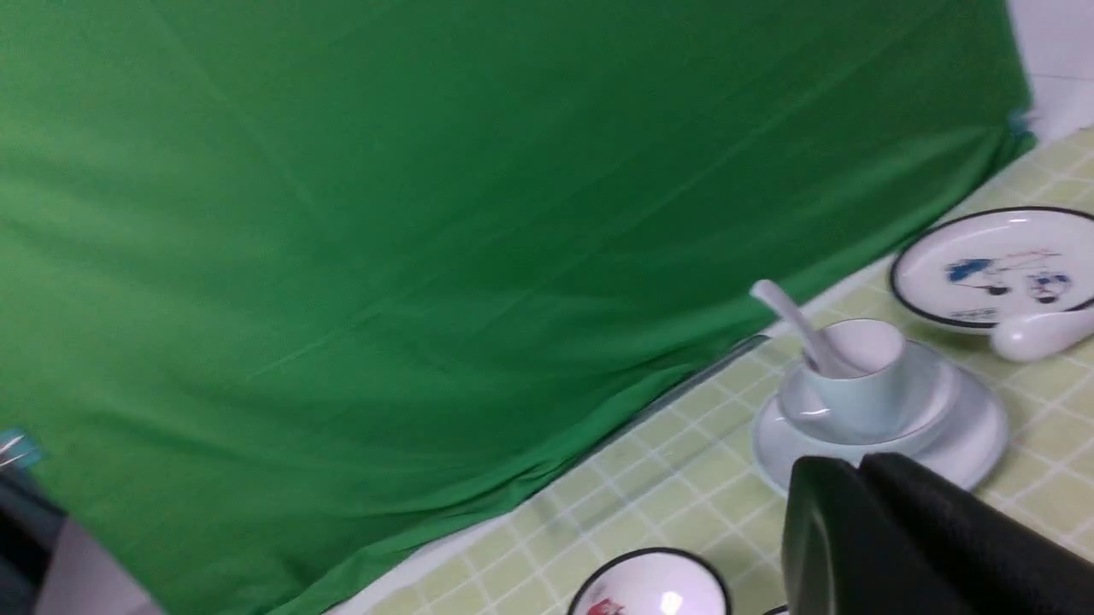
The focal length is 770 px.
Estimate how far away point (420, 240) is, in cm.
64.4
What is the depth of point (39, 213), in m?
0.56
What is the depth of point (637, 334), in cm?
74.3
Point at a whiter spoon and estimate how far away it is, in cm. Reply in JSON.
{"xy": [1031, 336], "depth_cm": 60.2}
